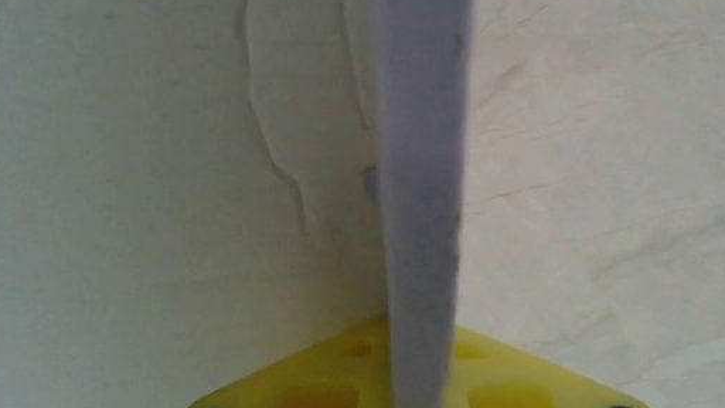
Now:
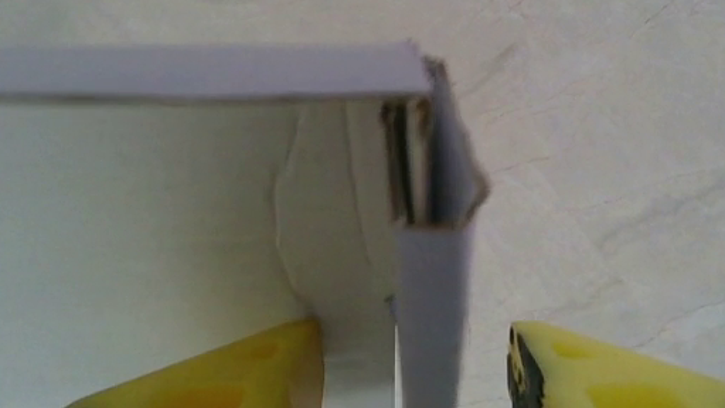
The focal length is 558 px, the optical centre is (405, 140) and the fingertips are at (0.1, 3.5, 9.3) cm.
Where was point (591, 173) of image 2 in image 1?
[590, 203]
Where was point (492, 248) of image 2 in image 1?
[484, 278]
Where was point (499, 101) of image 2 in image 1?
[502, 122]
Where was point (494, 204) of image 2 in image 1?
[490, 232]
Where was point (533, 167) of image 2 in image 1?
[532, 194]
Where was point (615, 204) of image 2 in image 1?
[612, 237]
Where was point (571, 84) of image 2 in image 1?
[576, 109]
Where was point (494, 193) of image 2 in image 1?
[491, 221]
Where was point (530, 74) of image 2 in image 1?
[535, 95]
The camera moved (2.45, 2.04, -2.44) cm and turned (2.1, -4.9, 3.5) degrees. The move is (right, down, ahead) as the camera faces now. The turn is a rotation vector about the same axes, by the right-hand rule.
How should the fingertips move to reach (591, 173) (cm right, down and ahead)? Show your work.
In image 1: (590, 203)
Lens distortion: small
Without the rotation = (590, 203) rotated by (-2.1, 4.9, -3.5) degrees = (650, 213)
Shift in x = 650 - 591 = 59 px
Pixels from centre = 650 - 405 = 245 px
Depth = (focal length · move right - pixels from centre · move ahead) / shift = (558 · 2.45 - 245 · (-2.44)) / 59 = (1367.1 - (-597.8)) / 59 = 1964.9 / 59 = 33.3 cm
Right of the camera = (x - centre x) · depth / focal length = (591 - 405) · 33.3 / 558 = 11.1 cm
Down from the camera = (y - centre y) · depth / focal length = (173 - 140) · 33.3 / 558 = 2.0 cm
Offset = (right, down, depth) - fingertips = (11.1, 2.0, 33.3) - (0.1, 3.5, 9.3) = (11.0, -1.5, 24.0) cm
Between the fingers? no
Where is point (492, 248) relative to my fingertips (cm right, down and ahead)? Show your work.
In image 1: (484, 278)
Lens distortion: small
Without the rotation = (484, 278) rotated by (-2.1, 4.9, -3.5) degrees = (544, 296)
Shift in x = 544 - 492 = 52 px
Pixels from centre = 544 - 405 = 139 px
Depth = (focal length · move right - pixels from centre · move ahead) / shift = (558 · 2.45 - 139 · (-2.44)) / 52 = (1367.1 - (-339.16)) / 52 = 1706.26 / 52 = 32.8 cm
Right of the camera = (x - centre x) · depth / focal length = (492 - 405) · 32.8 / 558 = 5.1 cm
Down from the camera = (y - centre y) · depth / focal length = (248 - 140) · 32.8 / 558 = 6.3 cm
Offset = (right, down, depth) - fingertips = (5.1, 6.3, 32.8) - (0.1, 3.5, 9.3) = (5.0, 2.8, 23.5) cm
Between the fingers? no
